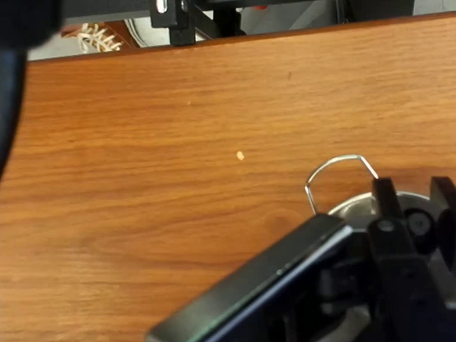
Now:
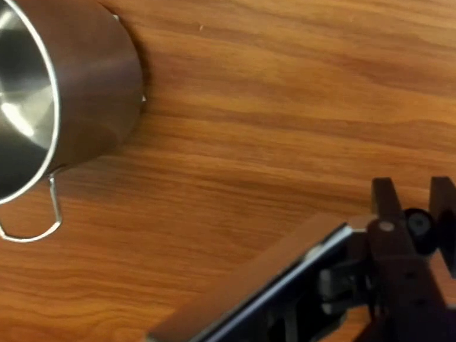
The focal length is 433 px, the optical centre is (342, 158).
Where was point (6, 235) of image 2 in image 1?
out of view
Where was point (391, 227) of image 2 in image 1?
on the gripper
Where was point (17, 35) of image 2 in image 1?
hidden
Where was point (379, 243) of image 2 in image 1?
on the gripper
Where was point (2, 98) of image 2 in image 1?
hidden
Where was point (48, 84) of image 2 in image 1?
hidden
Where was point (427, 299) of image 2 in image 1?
on the gripper
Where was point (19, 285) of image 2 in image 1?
out of view
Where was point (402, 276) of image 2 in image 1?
on the gripper
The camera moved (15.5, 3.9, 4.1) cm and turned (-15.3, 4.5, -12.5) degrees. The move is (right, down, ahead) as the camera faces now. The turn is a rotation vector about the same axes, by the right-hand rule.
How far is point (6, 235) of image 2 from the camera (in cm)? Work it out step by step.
Match in image 1: out of view, so can't triangulate
Estimated depth: about 27.1 cm
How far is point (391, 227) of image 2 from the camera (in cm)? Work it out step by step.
Match in image 1: it moves with the camera, so can't triangulate
Estimated depth: about 13.0 cm
